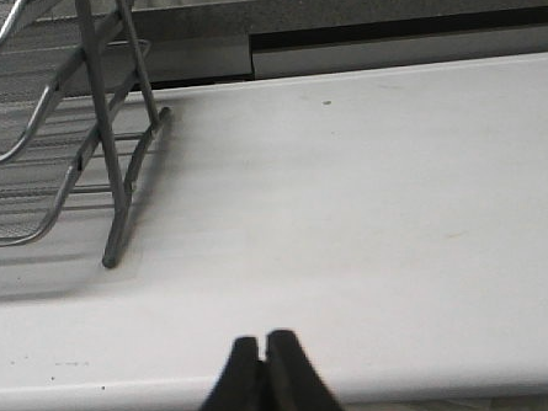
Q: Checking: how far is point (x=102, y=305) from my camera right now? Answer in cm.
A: 39.9
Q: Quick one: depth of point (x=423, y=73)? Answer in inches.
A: 27.9
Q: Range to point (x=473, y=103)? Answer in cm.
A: 62.3
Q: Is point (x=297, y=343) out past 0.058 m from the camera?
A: Yes
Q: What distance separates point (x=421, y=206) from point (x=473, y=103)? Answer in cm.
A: 20.5
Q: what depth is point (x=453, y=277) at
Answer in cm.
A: 39.3
